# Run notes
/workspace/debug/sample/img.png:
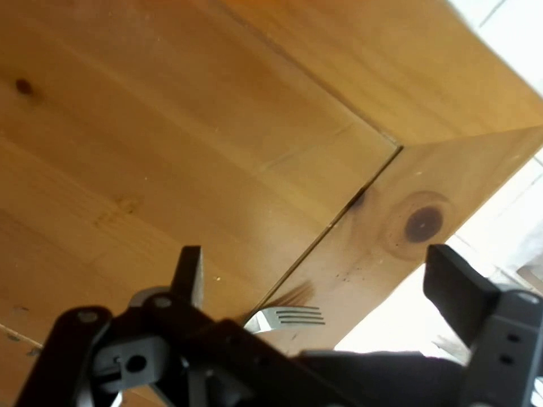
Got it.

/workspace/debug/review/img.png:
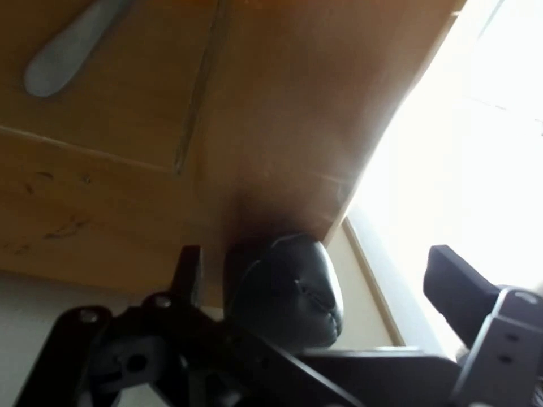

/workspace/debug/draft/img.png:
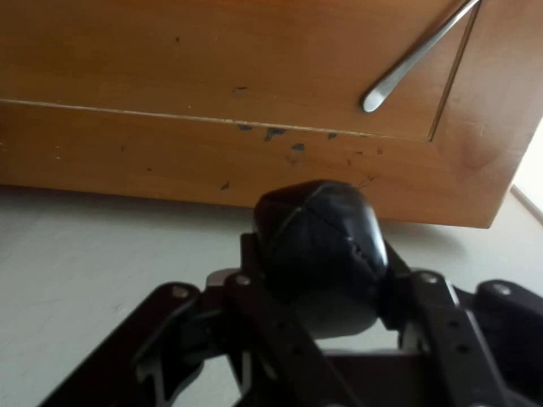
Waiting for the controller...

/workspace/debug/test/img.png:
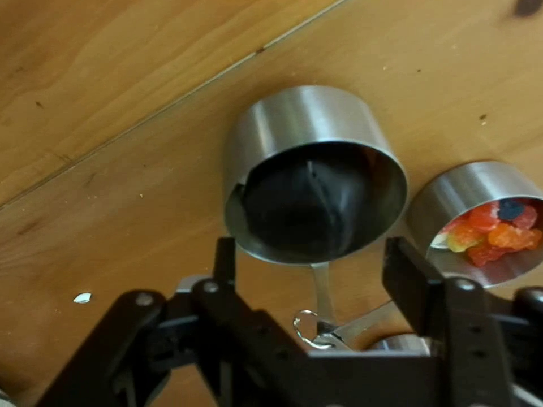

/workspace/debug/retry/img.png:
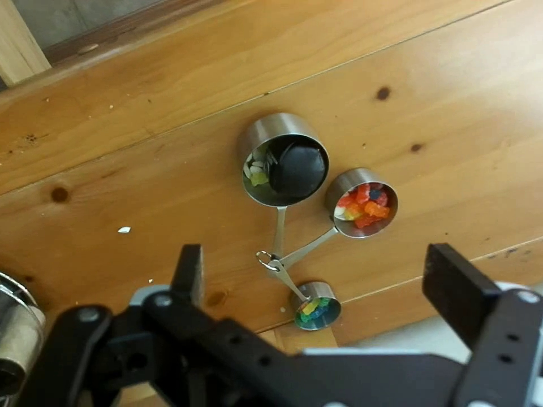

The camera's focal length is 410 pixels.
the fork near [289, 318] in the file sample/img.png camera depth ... 335 mm.
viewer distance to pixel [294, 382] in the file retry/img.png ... 76 mm.
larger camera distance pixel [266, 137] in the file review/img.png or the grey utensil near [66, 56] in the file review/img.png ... Pixel [266, 137] in the file review/img.png.
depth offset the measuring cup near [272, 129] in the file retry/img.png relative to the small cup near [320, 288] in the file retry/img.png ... -144 mm.
